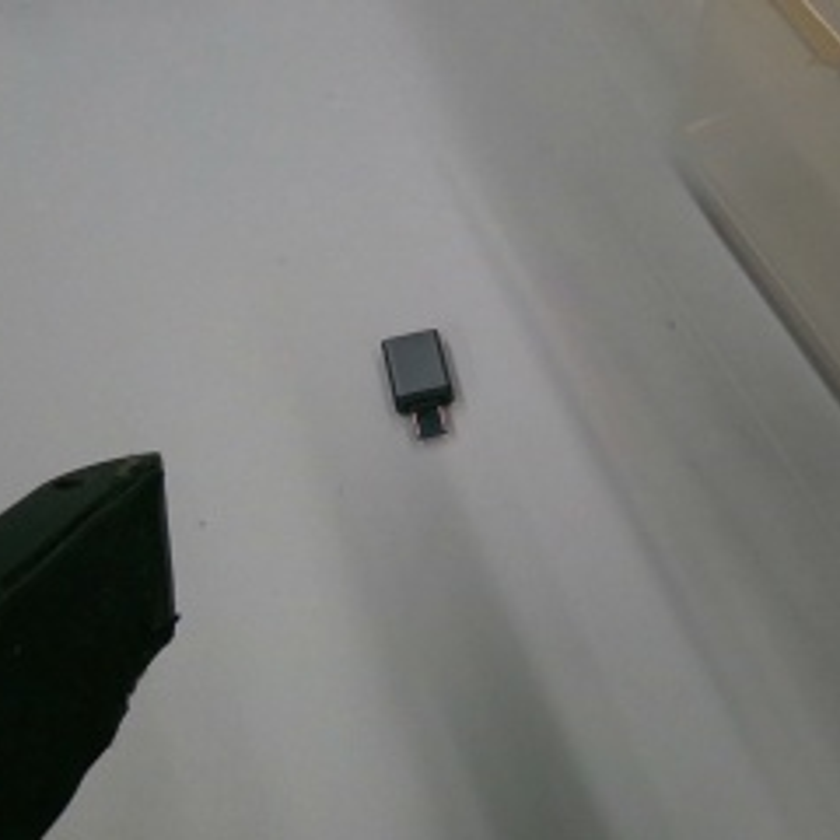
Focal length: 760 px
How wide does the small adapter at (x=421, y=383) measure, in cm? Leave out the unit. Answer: 1.4
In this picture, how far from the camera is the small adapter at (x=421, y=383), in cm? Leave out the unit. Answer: 18.5
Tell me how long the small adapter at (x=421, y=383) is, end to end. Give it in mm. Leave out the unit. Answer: 26
